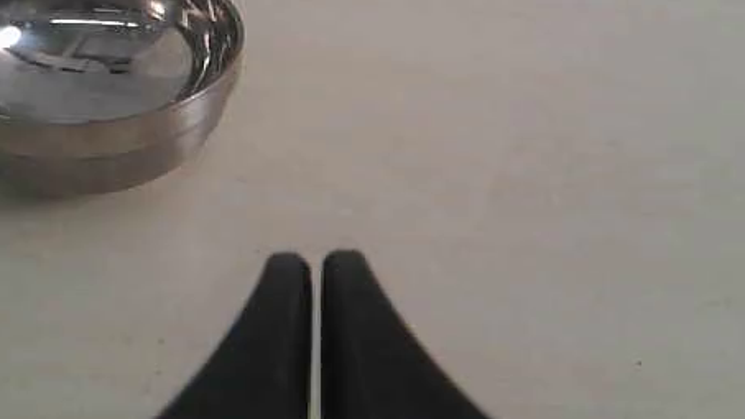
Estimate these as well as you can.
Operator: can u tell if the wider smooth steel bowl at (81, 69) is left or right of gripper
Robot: left
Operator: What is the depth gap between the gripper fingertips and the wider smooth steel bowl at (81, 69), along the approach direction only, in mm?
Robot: 304mm
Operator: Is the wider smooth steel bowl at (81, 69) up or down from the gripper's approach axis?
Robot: down
